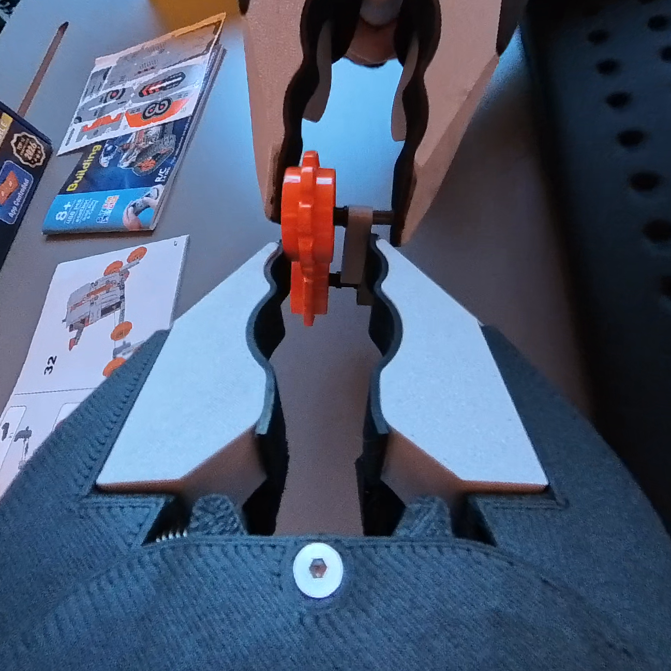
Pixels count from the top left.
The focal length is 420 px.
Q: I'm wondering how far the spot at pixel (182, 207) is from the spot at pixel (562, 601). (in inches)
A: 11.6
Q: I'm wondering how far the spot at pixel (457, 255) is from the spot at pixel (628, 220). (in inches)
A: 2.7
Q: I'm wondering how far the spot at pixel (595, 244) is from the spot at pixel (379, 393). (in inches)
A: 4.9
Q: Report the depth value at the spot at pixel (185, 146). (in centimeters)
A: 30.4
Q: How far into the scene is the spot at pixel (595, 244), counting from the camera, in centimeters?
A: 15.5
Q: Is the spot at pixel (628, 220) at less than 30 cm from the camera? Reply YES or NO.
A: YES
